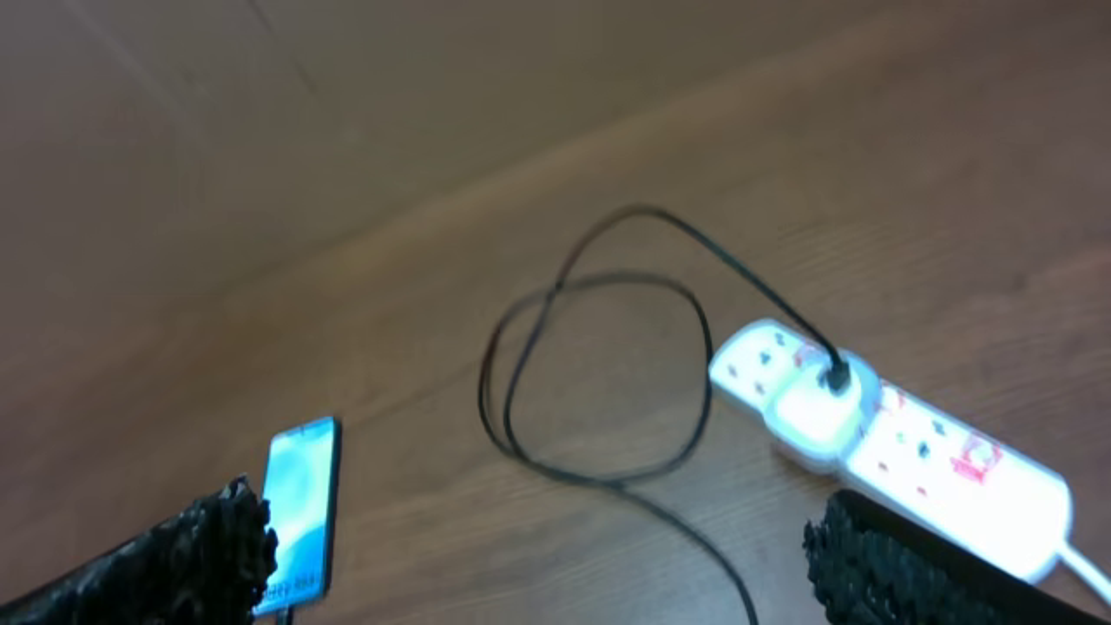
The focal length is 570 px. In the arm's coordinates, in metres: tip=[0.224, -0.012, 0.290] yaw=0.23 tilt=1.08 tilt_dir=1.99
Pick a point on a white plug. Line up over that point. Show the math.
White plug: at (861, 433)
Going straight down, the gripper lands: below the image
Offset right in the image ≈ 0.106 m
Offset up in the image ≈ 0.113 m
Image right, in the arm's axes = (cos(yaw), sin(yaw)) = (cos(0.23), sin(0.23)) = (0.974, 0.228)
Image up, in the arm's axes = (-sin(yaw), cos(yaw)) = (-0.228, 0.974)
Move = offset right * image right + offset up * image up = 0.106 * (0.974, 0.228) + 0.113 * (-0.228, 0.974) = (0.077, 0.134) m
Target = tip + move = (0.224, -0.012) + (0.077, 0.134) = (0.301, 0.122) m
Distance to move = sqrt(0.077^2 + 0.134^2) = 0.155 m
Lined up before moving (within 0.02 m)? 0.155 >= 0.02, so no
